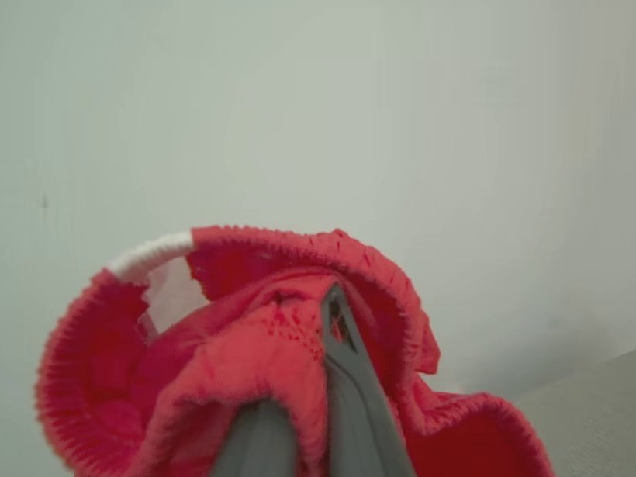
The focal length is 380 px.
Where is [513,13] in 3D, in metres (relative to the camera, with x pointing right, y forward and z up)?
(0.254, 0.506, 0.293)

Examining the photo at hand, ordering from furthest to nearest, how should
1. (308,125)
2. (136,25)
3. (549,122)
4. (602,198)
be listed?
1. (602,198)
2. (549,122)
3. (308,125)
4. (136,25)

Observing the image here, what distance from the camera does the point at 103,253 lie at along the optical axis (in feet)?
1.361

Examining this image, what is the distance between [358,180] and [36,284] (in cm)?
38.4

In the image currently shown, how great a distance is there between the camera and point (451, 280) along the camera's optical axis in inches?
22.94

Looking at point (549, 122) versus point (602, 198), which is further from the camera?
point (602, 198)

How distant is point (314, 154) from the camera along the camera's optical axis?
468 millimetres

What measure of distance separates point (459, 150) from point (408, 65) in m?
0.133

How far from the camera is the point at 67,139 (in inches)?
15.06

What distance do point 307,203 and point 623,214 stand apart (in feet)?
2.005

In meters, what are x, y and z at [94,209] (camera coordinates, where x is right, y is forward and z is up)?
(-0.237, 0.404, 0.031)

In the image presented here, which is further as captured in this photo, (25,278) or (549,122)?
(549,122)

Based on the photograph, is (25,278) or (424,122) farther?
(424,122)

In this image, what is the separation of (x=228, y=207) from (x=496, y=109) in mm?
388

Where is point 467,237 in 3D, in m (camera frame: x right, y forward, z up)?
(0.223, 0.572, 0.001)

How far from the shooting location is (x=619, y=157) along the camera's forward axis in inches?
24.86

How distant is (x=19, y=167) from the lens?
1.227 feet

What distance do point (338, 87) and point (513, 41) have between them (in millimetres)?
257

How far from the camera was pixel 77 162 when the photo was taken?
390 millimetres

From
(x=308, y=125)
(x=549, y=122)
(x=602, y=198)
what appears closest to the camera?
(x=308, y=125)

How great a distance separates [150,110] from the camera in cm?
40.1

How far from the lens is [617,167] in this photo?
0.636 m

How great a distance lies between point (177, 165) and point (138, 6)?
0.152 meters
